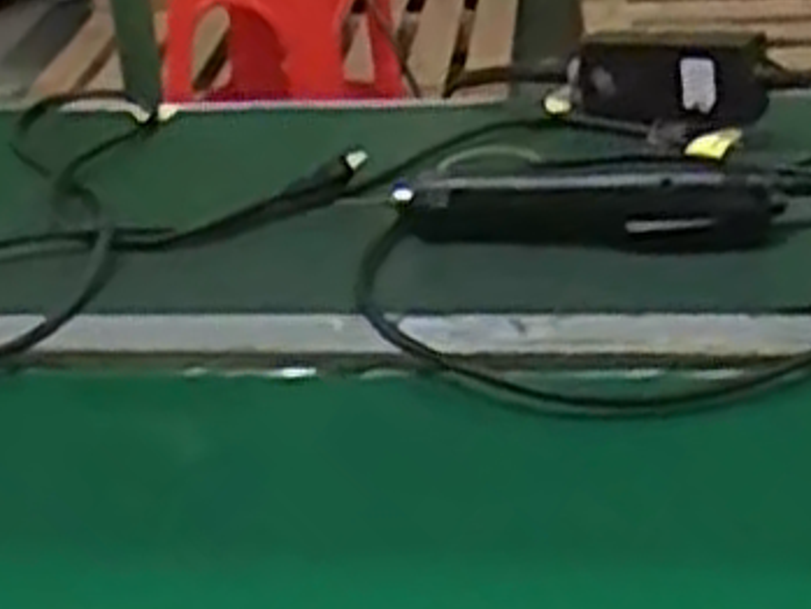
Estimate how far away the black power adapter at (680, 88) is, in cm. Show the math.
Edges: (567, 81), (764, 81)
Real size ≈ 12.1 cm
Size in the image = 764 − 567 = 197 px
Focal length ≈ 1580 px
Depth = focal length × real size ÷ size in the image = 1580 × 12.1 ÷ 197 = 97.0 cm
